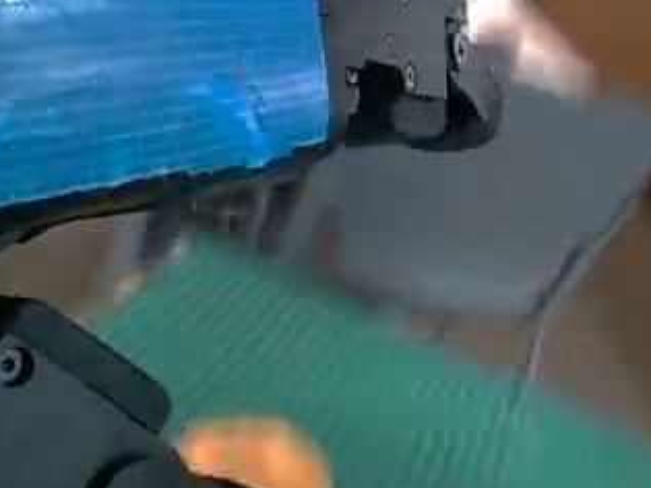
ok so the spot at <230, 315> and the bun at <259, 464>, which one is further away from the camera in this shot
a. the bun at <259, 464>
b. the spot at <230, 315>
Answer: b. the spot at <230, 315>
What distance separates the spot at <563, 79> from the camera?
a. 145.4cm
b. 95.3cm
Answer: b. 95.3cm
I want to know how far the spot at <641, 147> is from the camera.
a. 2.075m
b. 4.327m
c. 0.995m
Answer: c. 0.995m
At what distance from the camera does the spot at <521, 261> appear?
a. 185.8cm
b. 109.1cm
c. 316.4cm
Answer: b. 109.1cm
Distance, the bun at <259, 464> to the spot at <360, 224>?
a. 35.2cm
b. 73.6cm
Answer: b. 73.6cm
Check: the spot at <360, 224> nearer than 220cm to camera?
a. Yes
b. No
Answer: a. Yes
